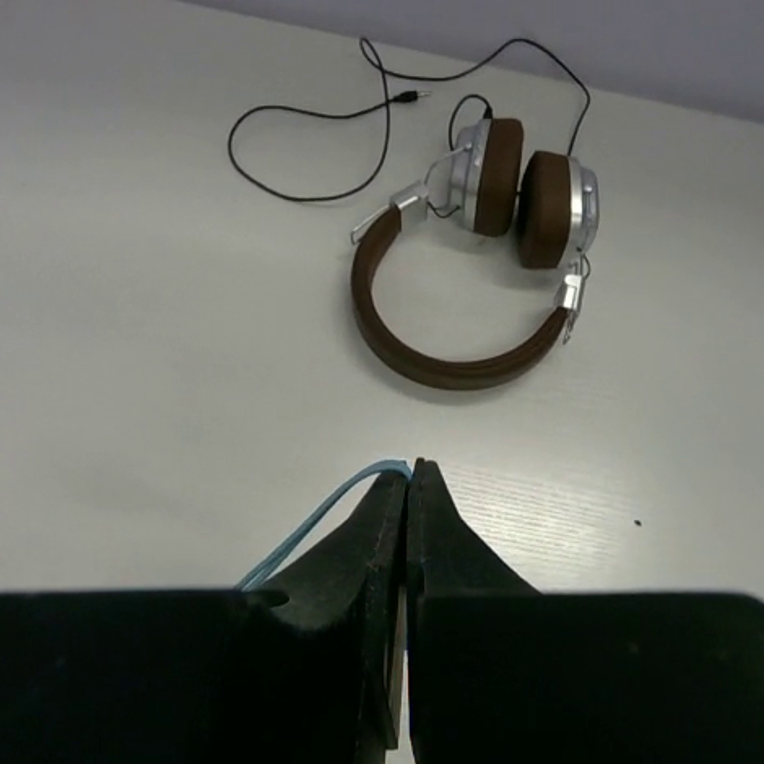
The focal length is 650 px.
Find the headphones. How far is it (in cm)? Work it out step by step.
Pixel: (556, 215)
Opposite edges: (379, 359), (586, 168)
Apparent size = √((586 - 379)² + (359 - 168)²) = 282 px
Real size ≈ 18.9 cm
Distance from the camera = focal length · real size / apparent size = 650 · 18.9 / 282 = 43.6 cm
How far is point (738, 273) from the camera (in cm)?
49.9
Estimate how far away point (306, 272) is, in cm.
45.4
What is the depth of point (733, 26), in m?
0.507
